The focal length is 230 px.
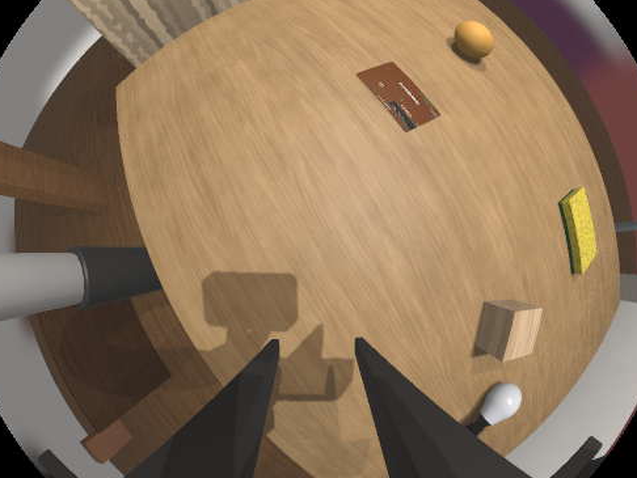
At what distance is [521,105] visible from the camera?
18.9cm

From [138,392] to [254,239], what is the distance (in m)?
1.352

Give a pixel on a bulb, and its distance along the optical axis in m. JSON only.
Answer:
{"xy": [497, 407], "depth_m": 0.144}

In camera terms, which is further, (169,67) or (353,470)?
(169,67)

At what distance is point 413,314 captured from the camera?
186 mm

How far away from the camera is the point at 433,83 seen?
193 millimetres

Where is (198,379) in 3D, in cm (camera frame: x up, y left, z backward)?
(-85.0, 72.3, -105.2)

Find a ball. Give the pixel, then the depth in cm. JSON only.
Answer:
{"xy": [472, 39], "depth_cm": 15.4}

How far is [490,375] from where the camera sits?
0.590ft

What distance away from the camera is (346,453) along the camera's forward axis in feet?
0.595

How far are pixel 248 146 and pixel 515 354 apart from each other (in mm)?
323

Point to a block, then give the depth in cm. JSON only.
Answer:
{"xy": [507, 329], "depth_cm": 13.9}

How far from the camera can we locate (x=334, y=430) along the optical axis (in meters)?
0.183

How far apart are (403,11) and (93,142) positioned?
2.341m

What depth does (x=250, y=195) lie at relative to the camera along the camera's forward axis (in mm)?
193

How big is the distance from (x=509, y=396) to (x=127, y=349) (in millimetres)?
1550

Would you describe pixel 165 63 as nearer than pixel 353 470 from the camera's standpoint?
No

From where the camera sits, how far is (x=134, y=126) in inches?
7.90

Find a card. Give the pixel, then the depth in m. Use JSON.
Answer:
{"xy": [399, 96], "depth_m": 0.192}

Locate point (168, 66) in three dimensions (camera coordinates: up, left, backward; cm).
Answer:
(24.5, 21.3, -20.3)

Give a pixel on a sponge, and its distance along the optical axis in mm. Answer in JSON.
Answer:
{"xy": [569, 229], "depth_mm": 172}
